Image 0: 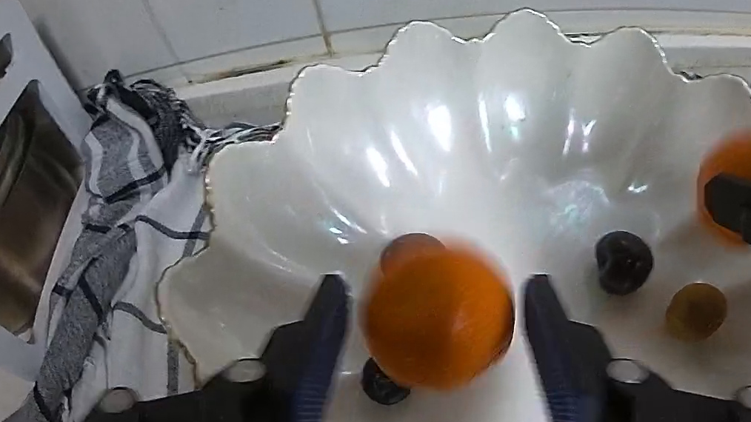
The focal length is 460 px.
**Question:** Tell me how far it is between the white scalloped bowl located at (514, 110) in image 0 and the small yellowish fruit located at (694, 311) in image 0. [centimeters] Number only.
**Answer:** 14.2

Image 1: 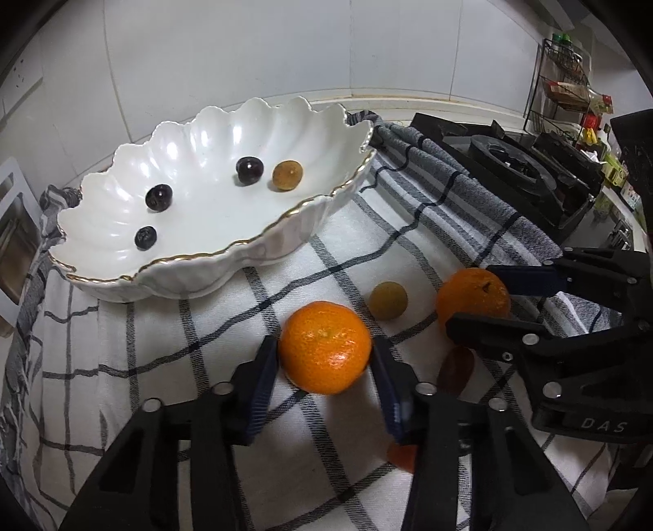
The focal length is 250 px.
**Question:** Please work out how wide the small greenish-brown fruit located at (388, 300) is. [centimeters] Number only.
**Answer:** 2.5

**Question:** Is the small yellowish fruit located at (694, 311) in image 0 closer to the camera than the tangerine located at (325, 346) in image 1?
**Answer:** No

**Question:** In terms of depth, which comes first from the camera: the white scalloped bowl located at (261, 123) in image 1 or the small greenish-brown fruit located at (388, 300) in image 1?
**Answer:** small greenish-brown fruit

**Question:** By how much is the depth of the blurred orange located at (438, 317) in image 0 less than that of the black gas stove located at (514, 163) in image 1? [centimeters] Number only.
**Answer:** 10.7

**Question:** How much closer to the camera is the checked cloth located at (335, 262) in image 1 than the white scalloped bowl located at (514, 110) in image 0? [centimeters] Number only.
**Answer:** 7.4

